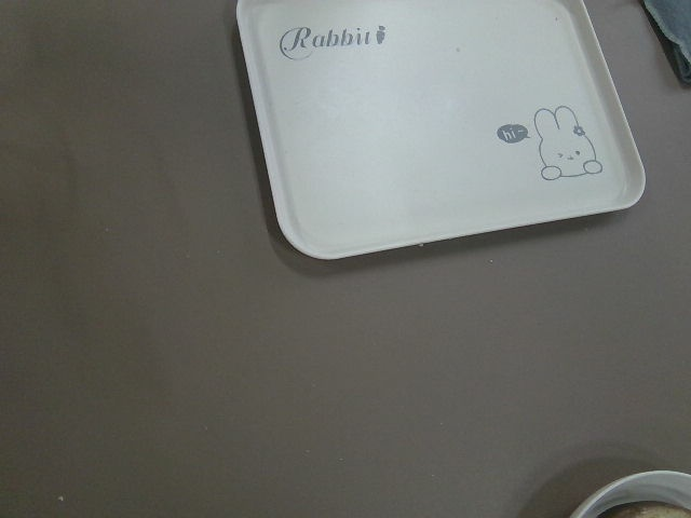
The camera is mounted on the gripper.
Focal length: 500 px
Prompt: If you stretched a string from the surface at x=566, y=342 straight to the surface at x=348, y=54, how long would it be?
Response: About 27.5 centimetres

Prompt: Quick one: depth of the surface at x=356, y=313?
Response: About 34.3 centimetres

Prompt: Of the surface at x=10, y=418 and the surface at x=570, y=210, which sits deeper in the scene?
Response: The surface at x=570, y=210

Prompt: which is nearer, the surface at x=72, y=352 or the surface at x=566, y=342
Response: The surface at x=72, y=352

Prompt: The surface at x=194, y=438: less than 10 centimetres from camera?
Response: No

Prompt: In the actual world, the surface at x=570, y=210 is how far from the surface at x=356, y=313?
Response: About 19.6 centimetres

